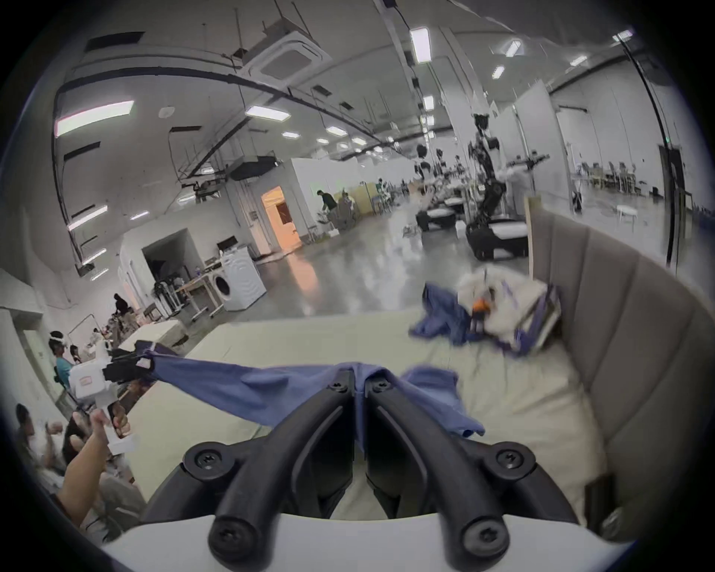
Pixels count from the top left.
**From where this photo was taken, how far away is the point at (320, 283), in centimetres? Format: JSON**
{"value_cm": 300}

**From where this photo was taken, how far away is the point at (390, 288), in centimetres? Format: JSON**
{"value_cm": 216}

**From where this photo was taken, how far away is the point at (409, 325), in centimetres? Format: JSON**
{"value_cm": 78}

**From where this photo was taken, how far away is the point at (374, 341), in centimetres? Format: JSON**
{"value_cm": 76}

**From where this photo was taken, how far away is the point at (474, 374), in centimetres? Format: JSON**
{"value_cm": 48}

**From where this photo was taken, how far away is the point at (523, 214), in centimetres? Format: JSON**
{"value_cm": 260}

